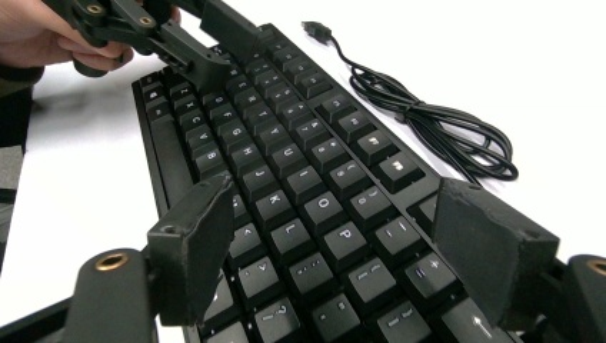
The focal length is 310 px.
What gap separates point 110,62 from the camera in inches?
8.96

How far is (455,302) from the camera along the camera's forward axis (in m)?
0.11

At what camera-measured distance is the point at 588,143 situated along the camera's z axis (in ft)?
0.53

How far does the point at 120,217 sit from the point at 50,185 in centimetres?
7.3

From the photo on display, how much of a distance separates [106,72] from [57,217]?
0.12 meters

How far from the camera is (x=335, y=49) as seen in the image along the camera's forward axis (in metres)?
0.26

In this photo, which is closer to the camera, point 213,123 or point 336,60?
point 213,123

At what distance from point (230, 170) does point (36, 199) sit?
5.49 inches

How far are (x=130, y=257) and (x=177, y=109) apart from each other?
16.7 cm

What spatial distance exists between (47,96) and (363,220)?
0.32 meters

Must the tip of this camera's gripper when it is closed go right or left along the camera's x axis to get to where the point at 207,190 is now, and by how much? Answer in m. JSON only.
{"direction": "left", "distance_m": 0.034}

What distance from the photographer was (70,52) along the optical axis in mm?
223

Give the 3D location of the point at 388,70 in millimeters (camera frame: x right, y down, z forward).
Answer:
(63, -75, 228)

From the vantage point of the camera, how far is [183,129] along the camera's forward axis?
7.69 inches

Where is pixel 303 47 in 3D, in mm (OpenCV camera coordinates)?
(1, -108, 268)

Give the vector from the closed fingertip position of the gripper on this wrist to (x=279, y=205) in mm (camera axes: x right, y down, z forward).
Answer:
(-20, 7, 32)

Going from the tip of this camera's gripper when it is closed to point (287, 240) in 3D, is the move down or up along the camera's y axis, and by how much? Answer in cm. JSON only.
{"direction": "down", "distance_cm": 2.1}

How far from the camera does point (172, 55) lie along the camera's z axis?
18.3 centimetres

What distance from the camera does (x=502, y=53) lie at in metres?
0.22

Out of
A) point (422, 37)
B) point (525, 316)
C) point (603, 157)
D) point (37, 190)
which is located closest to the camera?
point (525, 316)

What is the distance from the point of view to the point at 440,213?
9.1 centimetres

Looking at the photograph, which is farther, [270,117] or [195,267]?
[270,117]

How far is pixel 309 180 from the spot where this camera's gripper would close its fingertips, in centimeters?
3.8

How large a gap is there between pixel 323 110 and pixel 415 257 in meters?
0.10

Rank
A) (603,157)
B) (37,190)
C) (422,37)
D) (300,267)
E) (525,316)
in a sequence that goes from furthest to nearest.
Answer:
1. (422,37)
2. (37,190)
3. (603,157)
4. (300,267)
5. (525,316)

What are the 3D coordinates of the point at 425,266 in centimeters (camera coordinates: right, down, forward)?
(4.6, 3.5, 11.5)
